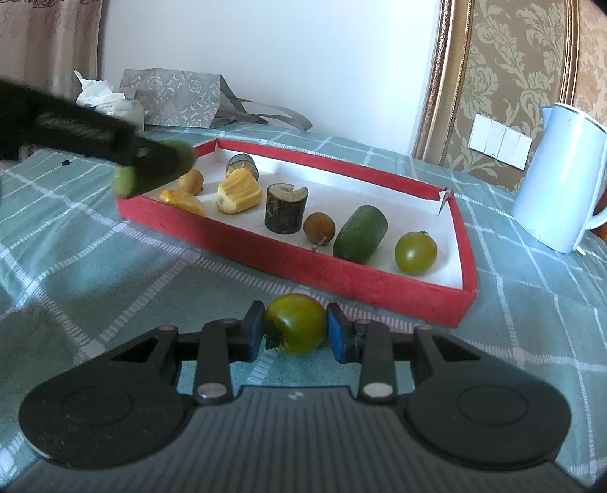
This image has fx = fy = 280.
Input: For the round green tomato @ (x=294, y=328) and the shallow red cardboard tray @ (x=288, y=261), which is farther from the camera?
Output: the shallow red cardboard tray
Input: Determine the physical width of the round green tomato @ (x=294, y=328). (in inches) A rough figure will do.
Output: 1 inch
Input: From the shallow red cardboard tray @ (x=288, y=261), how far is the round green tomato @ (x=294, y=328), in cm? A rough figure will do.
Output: 7 centimetres
